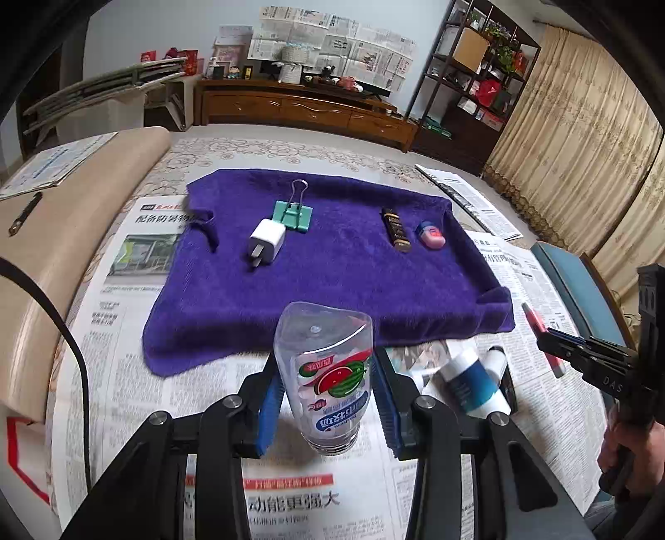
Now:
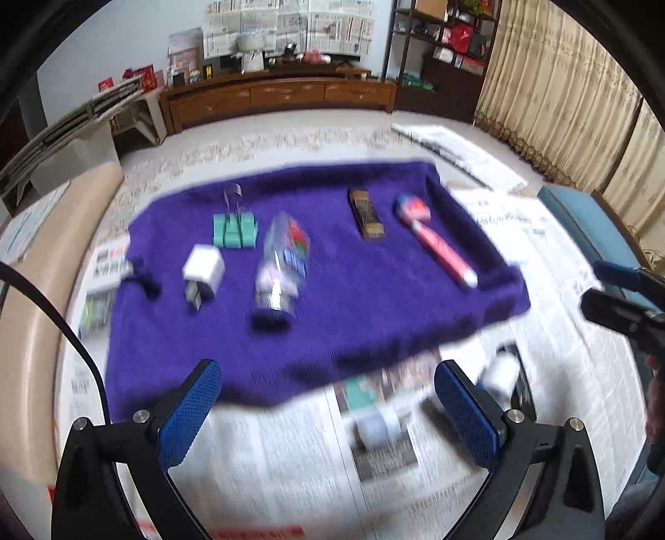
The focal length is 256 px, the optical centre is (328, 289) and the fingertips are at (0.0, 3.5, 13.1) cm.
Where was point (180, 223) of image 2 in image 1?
[238, 197]
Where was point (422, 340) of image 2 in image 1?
[439, 326]
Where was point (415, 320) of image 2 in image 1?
[437, 308]
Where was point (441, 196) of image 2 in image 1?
[455, 229]
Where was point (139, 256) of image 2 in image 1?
[208, 210]
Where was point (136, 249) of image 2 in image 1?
[201, 205]
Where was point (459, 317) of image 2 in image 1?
[464, 315]
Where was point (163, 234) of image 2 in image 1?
[223, 201]
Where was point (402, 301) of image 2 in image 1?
[421, 298]
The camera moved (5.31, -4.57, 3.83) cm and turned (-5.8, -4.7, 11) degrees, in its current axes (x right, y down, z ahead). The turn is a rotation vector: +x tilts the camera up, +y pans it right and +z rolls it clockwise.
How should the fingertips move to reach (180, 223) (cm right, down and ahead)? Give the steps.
Match in image 1: (238, 197)
Lens distortion: too large to triangulate
Estimated depth ≈ 23.0 cm
Right of the camera ≈ -15.5 cm
Down from the camera ≈ -6.9 cm
From the fingertips = (right, down, depth) − fingertips = (-15.5, -6.9, 23.0) − (0.0, 3.5, 13.1) = (-15.5, -10.4, 9.9) cm
Between the fingers? no
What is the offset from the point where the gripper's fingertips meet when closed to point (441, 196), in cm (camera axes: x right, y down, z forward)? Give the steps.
Match in image 1: (455, 229)
Lens distortion: too large to triangulate
Estimated depth ≈ 26.1 cm
Right of the camera ≈ 13.0 cm
Down from the camera ≈ -10.7 cm
From the fingertips = (right, down, depth) − fingertips = (13.0, -10.7, 26.1) − (0.0, 3.5, 13.1) = (13.0, -14.2, 13.0) cm
Between the fingers? no
